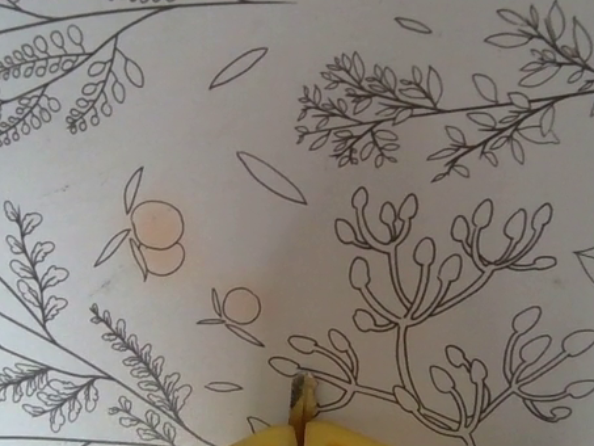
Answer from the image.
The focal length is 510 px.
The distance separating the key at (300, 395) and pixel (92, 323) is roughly 41 mm.
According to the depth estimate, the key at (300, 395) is 91 mm from the camera.
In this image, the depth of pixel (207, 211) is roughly 88 mm.
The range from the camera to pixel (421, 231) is 86 mm.
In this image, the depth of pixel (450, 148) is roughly 84 mm.
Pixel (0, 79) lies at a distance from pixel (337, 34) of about 58 mm.
